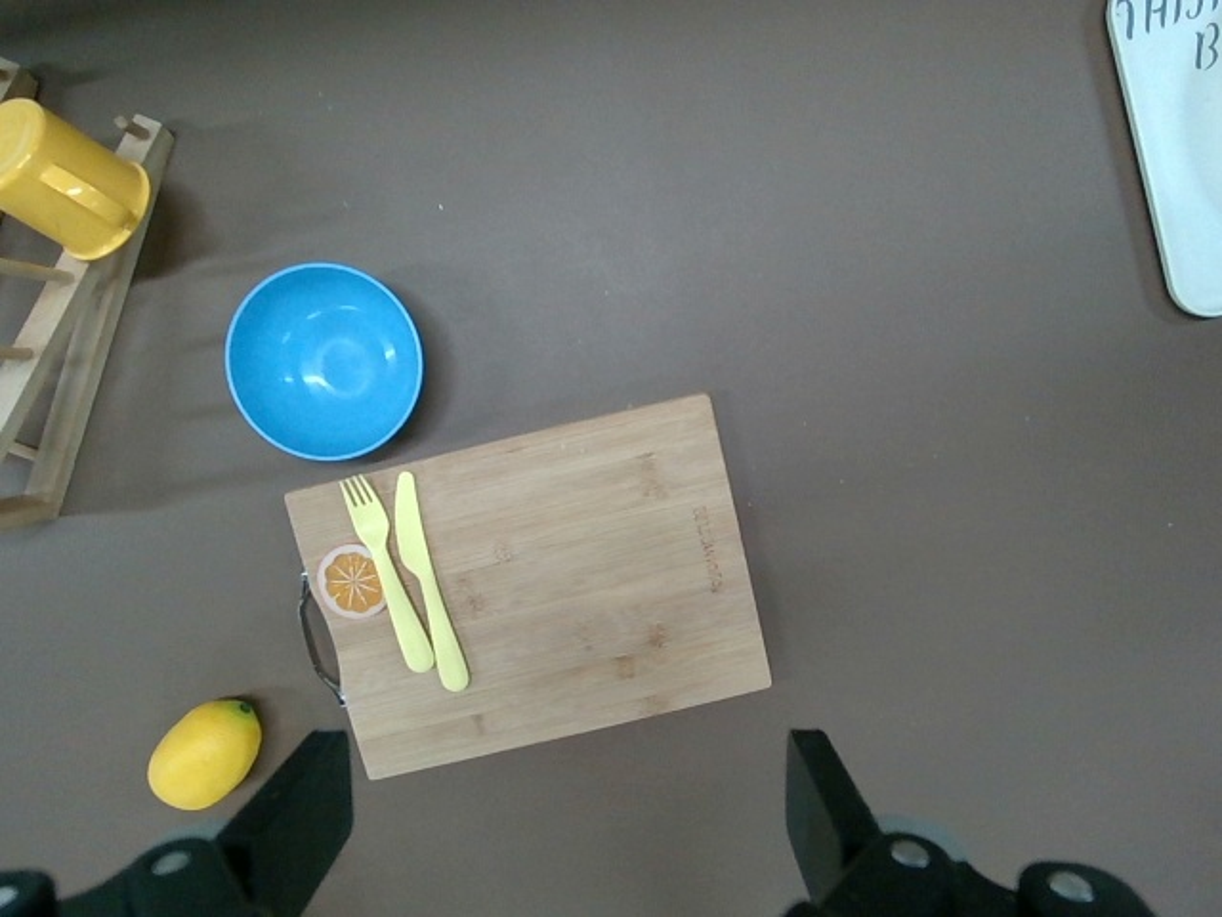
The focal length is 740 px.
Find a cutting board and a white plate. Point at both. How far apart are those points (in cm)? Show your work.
Cutting board: pixel (587, 545), depth ≈ 56.5 cm
White plate: pixel (1165, 39), depth ≈ 54.7 cm
Difference across the image ≈ 57.2 cm
Depth difference = 56.5 − 54.7 = 1.8 cm
Distance = √(difference across the image² + depth difference²) = √(57.2² + 1.8²) = 57.2 cm
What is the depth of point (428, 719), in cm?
57.7
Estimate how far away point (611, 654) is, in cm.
57.6
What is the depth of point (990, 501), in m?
0.582
